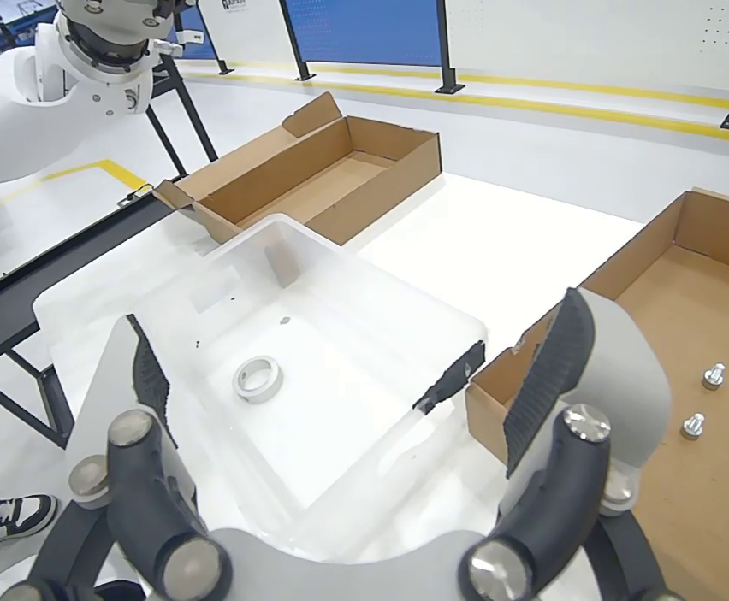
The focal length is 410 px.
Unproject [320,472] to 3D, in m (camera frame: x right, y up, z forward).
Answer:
(-0.038, -0.144, 0.349)

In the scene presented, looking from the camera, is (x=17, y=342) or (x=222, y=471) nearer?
(x=222, y=471)

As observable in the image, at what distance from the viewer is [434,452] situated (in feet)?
1.10

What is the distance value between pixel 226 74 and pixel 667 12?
155.92 inches

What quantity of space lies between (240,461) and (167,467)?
321mm

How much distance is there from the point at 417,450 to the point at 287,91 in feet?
11.81

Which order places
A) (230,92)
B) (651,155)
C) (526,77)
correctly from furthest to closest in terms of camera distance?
1. (230,92)
2. (526,77)
3. (651,155)

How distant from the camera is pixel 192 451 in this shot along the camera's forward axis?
38.3 centimetres

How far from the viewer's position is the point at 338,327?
0.46 m

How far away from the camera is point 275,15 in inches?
124.18

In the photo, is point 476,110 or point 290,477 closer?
point 290,477

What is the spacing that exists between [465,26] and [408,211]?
6.881 feet

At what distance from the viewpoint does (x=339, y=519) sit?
0.943 ft

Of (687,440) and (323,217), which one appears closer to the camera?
(687,440)

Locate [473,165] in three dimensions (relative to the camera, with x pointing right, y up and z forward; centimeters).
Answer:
(48.5, 59.2, 185.0)

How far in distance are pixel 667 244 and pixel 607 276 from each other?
0.12 meters

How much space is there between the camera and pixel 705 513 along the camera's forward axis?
27.0 cm

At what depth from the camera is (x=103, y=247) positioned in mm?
1085

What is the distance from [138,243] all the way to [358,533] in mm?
597

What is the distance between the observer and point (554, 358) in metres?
0.09

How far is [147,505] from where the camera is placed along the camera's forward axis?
6.9 centimetres

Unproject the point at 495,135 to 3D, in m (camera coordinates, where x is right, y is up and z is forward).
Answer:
(0.648, 0.805, 2.022)

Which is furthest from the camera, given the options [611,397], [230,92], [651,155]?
[230,92]
